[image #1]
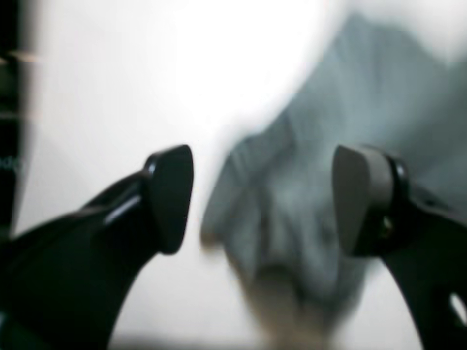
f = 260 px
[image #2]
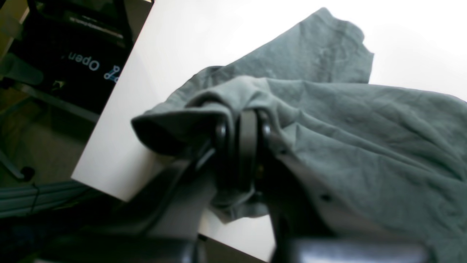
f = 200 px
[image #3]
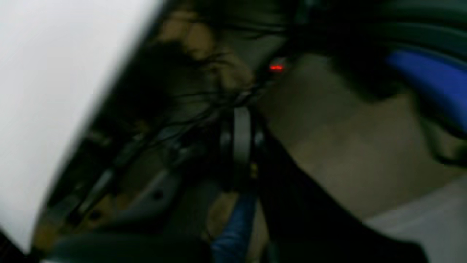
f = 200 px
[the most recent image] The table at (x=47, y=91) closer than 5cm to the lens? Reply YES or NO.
NO
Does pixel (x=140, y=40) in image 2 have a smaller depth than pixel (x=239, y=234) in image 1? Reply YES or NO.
NO
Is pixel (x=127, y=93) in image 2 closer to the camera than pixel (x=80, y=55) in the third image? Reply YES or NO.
NO
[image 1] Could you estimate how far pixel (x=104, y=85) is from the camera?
approx. 30.8cm
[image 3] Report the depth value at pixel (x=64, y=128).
approx. 14.9cm
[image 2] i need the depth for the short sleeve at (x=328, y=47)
approx. 27.3cm
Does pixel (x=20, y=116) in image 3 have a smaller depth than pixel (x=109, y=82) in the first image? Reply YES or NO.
YES
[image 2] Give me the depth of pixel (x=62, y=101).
approx. 73.4cm
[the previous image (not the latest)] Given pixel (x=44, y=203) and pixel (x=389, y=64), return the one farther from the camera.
pixel (x=44, y=203)
